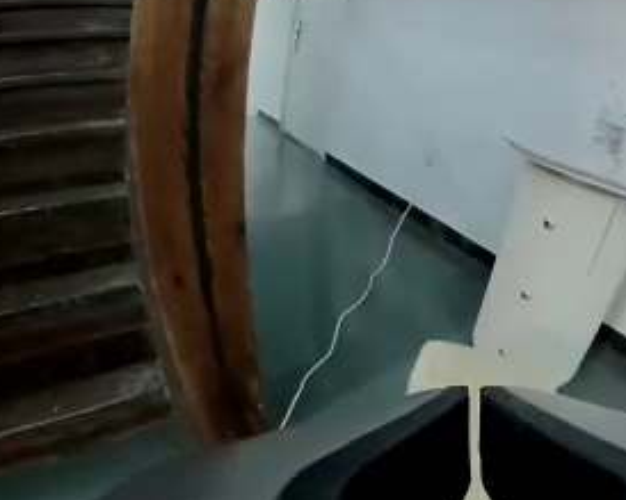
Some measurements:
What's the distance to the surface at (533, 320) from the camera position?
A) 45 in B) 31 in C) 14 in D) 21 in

B

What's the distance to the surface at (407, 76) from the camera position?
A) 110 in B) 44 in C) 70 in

C

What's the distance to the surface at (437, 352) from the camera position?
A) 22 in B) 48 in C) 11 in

A

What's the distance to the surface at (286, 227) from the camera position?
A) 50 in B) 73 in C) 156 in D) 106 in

B

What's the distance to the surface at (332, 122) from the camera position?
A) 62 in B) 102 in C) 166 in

B

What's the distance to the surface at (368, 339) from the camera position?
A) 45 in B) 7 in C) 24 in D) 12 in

A

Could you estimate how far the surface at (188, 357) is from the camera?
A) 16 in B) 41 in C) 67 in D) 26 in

D

